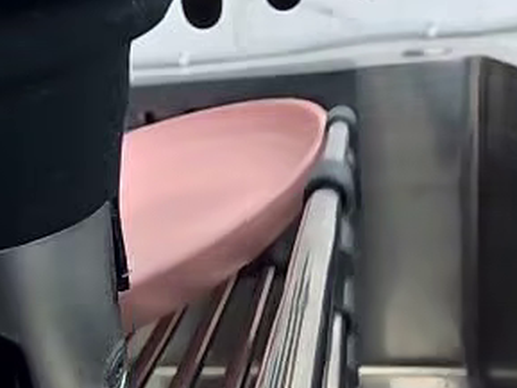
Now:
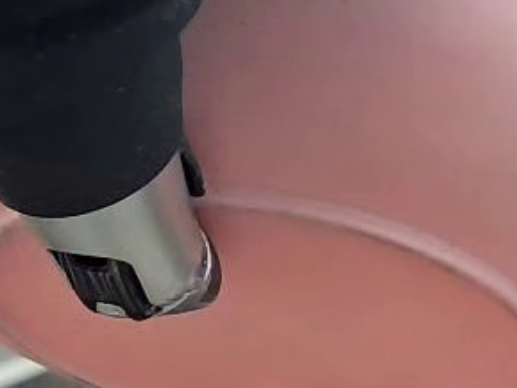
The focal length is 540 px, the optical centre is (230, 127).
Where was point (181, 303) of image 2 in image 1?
on the gripper
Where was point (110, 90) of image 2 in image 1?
on the gripper
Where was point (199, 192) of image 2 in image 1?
on the gripper
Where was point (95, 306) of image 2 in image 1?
on the gripper
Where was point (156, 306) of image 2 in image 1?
on the gripper
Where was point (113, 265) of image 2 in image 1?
on the gripper
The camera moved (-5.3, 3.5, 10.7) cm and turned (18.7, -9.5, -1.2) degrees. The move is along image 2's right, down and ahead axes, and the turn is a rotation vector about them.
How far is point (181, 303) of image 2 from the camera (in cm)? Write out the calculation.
Same point in image 1: it moves with the camera, so can't triangulate
Estimated depth ≈ 9.5 cm
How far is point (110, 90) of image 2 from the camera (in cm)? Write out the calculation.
Same point in image 1: it moves with the camera, so can't triangulate
Estimated depth ≈ 5.9 cm
